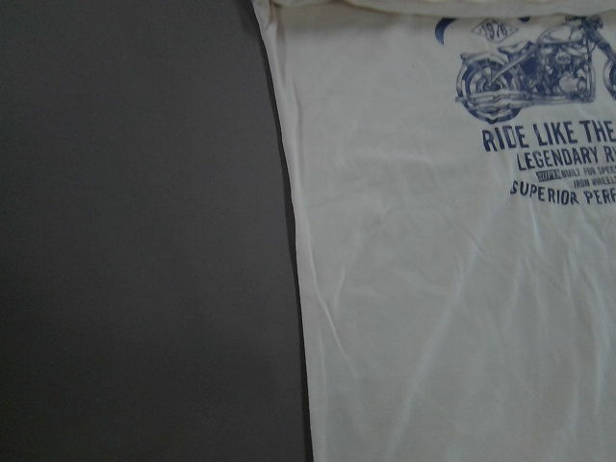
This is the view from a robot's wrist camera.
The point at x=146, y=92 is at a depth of 26.1 centimeters.
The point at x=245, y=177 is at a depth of 26.1 centimeters.
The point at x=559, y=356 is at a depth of 27.3 centimeters.
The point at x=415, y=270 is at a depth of 26.5 centimeters.
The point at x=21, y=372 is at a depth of 21.6 centimeters.
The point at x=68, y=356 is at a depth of 22.2 centimeters.
